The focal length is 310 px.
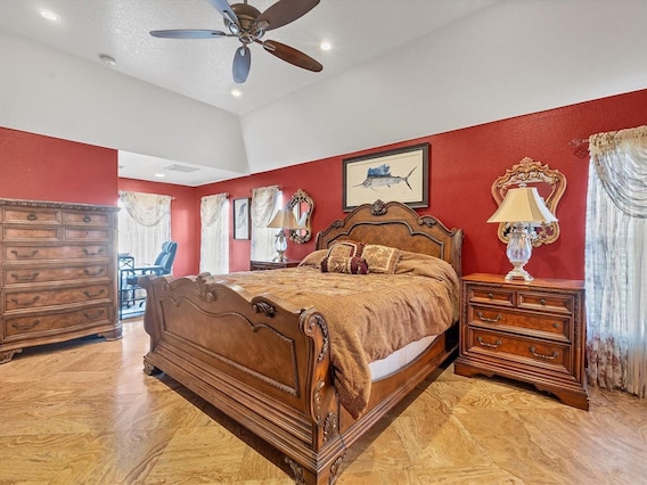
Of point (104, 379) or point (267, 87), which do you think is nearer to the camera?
point (104, 379)

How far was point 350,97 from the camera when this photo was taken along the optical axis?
3645 millimetres

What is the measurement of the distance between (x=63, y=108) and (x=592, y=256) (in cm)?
550

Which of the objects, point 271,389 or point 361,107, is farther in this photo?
point 361,107

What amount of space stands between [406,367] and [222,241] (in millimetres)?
5153

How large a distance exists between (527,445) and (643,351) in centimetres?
143

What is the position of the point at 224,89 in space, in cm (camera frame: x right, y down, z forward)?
(-123, -193, 399)

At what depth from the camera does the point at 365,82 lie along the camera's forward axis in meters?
3.42

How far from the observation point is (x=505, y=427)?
197cm

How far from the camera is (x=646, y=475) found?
5.05 feet

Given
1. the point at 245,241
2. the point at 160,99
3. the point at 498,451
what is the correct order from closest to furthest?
the point at 498,451, the point at 160,99, the point at 245,241

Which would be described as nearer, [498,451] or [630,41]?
[498,451]

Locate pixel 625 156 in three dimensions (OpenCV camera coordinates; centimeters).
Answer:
(241, -68, 240)

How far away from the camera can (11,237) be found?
3192 mm

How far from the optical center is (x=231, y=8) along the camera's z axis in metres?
2.01

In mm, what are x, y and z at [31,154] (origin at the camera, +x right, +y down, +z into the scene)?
(-3222, -977, 3586)

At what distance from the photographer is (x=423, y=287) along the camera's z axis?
98.3 inches

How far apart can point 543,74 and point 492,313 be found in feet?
6.90

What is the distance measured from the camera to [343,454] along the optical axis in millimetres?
1574

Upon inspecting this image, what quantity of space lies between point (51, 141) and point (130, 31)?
173cm

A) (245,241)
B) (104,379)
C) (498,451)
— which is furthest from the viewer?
(245,241)

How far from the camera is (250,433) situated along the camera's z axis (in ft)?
6.49

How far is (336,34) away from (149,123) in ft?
9.21
